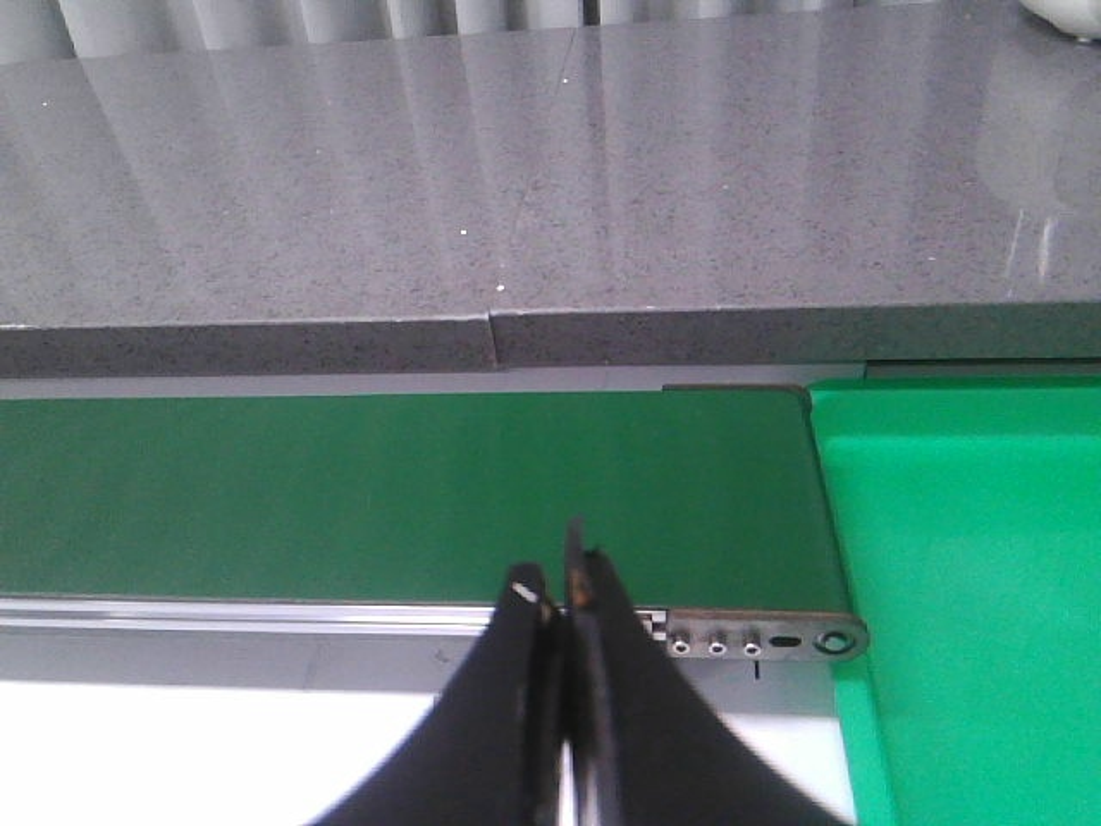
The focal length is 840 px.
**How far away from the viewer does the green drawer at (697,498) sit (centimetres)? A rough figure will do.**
41 cm

